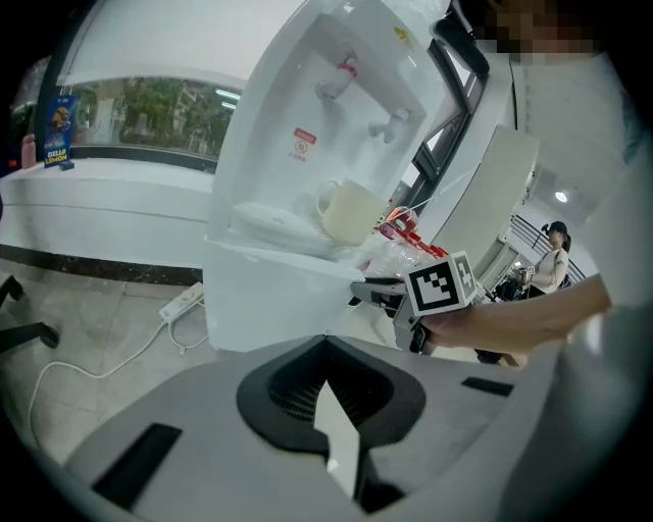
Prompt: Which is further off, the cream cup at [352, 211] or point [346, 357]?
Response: Probably the cream cup at [352, 211].

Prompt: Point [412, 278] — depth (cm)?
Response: Its depth is about 18.1 centimeters.

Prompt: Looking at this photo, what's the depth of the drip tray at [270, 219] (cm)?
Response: About 20.7 centimeters from the camera.

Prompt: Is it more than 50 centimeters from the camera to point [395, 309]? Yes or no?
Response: No

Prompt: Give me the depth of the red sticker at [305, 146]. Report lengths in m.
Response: 0.197 meters, roughly.

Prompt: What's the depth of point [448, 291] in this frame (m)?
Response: The camera is 0.148 meters from point [448, 291].

